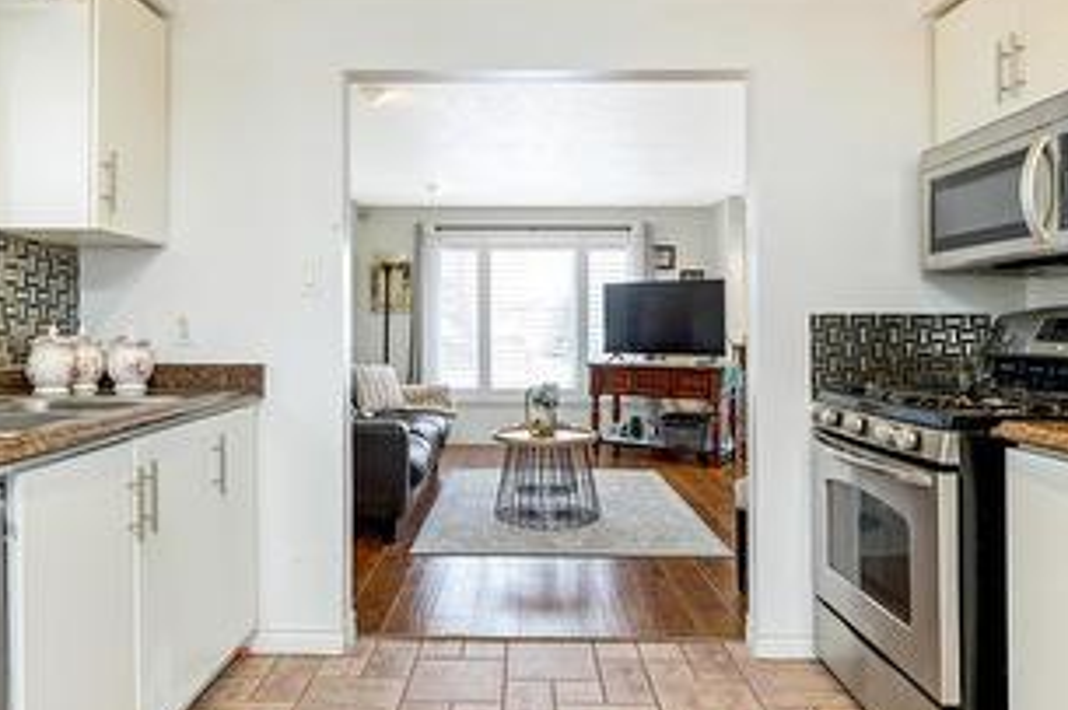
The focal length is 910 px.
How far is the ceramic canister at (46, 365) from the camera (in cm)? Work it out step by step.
Opposite edges: (50, 326), (50, 396)
Physical size: about 20.2 cm
Apparent size = 396 - 326 = 70 px
Distance = focal length * physical size / apparent size = 910 * 20.2 / 70 = 262.6 cm
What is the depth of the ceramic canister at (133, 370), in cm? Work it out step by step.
Opposite edges: (129, 337), (129, 396)
Physical size: about 18.2 cm
Apparent size = 396 - 337 = 59 px
Distance = focal length * physical size / apparent size = 910 * 18.2 / 59 = 280.7 cm
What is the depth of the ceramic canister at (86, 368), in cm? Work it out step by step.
Opposite edges: (89, 335), (86, 396)
Physical size: about 18.2 cm
Apparent size = sqrt((89 - 86)^2 + (396 - 335)^2) = 61 px
Distance = focal length * physical size / apparent size = 910 * 18.2 / 61 = 271.5 cm
